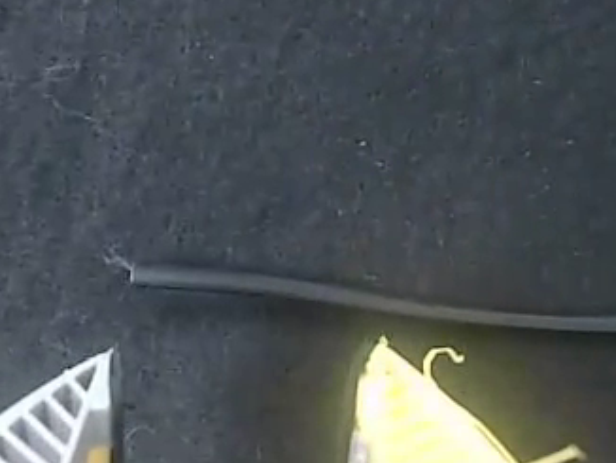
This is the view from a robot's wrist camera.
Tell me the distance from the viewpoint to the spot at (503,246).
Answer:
About 169 mm.
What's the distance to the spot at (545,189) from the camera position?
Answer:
About 172 mm.
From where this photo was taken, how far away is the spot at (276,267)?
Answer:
About 166 mm.
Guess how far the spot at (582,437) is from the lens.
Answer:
About 164 mm.
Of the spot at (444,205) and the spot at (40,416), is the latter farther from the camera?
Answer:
No.
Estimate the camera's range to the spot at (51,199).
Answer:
About 165 mm.
